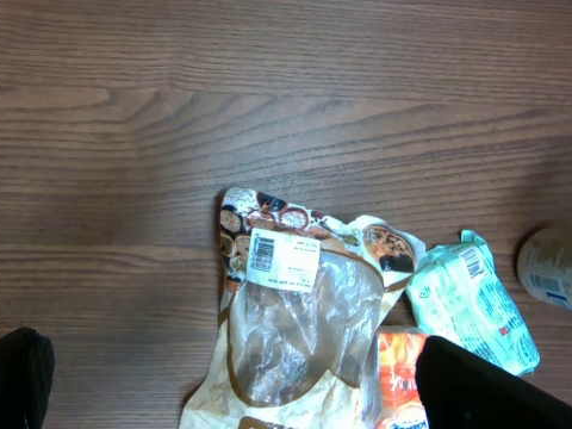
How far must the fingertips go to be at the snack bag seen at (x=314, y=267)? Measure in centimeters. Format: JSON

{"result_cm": 18.4}

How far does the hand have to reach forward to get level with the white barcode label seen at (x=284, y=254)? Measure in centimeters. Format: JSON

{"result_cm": 16.0}

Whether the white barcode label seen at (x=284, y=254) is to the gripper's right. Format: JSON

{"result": true}

